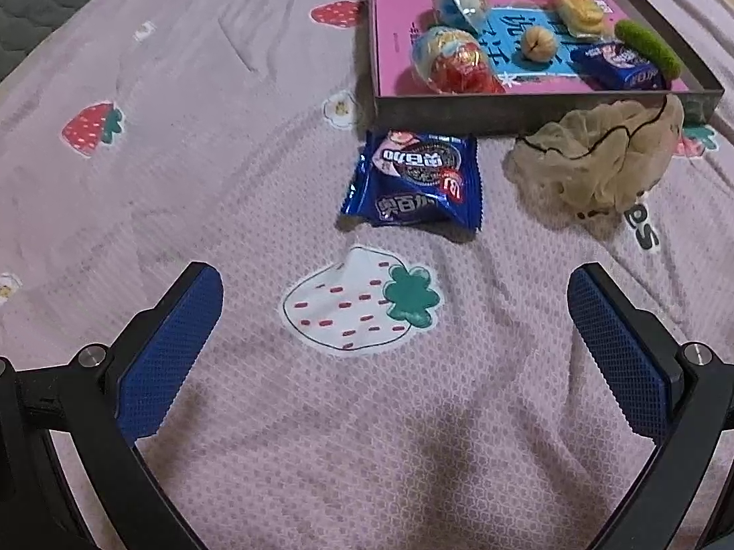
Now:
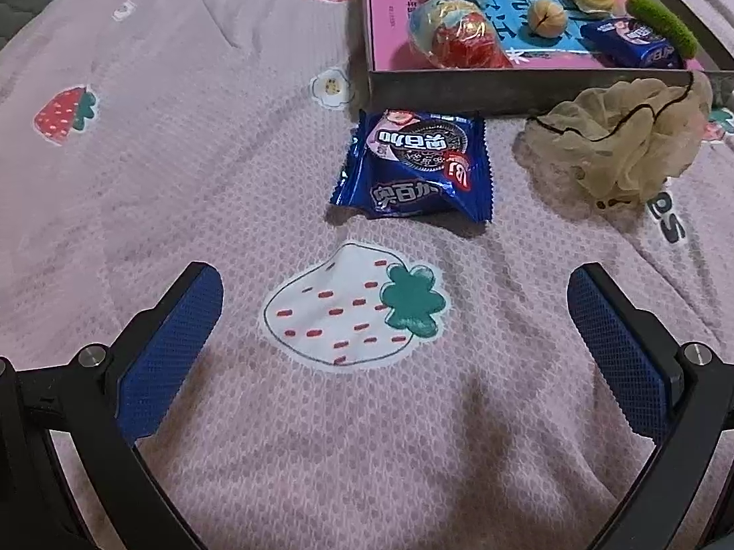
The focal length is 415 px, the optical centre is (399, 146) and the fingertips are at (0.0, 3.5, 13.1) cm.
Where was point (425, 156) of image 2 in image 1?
[423, 172]
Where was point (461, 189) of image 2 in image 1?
[455, 201]
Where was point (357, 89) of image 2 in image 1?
[363, 111]
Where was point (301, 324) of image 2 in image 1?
[314, 315]
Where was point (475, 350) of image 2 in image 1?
[464, 339]
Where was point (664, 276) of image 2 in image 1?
[636, 279]
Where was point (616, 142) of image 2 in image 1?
[592, 160]
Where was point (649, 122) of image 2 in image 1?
[623, 142]
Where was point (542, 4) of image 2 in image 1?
[534, 31]
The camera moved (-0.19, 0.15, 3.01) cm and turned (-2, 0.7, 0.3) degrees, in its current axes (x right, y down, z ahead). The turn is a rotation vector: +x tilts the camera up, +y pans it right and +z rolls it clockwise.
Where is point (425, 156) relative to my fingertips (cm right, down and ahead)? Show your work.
In image 1: (423, 172)
Lens distortion: small
Without the rotation = (423, 172) rotated by (2, -0.7, -0.3) degrees = (418, 157)
Parallax in x = 418 − 425 = -7 px, too small to triangulate
Depth by eye ≈ 20.1 cm
Right of the camera = (x − centre x) × depth / focal length = (425 − 399) × 20.1 / 415 = 1.3 cm
Down from the camera = (y − centre y) × depth / focal length = (156 − 146) × 20.1 / 415 = 0.5 cm
Offset = (right, down, depth) − fingertips = (1.3, 0.5, 20.1) − (0.0, 3.5, 13.1) = (1.3, -3.0, 7.0) cm
Between the fingers? no
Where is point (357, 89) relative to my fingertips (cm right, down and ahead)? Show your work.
In image 1: (363, 111)
Lens distortion: small
Without the rotation = (363, 111) rotated by (2, -0.7, -0.3) degrees = (358, 97)
Parallax in y = 97 − 89 = 8 px, too small to triangulate
Depth by eye ≈ 26.3 cm
Right of the camera = (x − centre x) × depth / focal length = (357 − 399) × 26.3 / 415 = -2.7 cm
Down from the camera = (y − centre y) × depth / focal length = (89 − 146) × 26.3 / 415 = -3.6 cm
Offset = (right, down, depth) − fingertips = (-2.7, -3.6, 26.3) − (0.0, 3.5, 13.1) = (-2.7, -7.1, 13.2) cm
Between the fingers? no
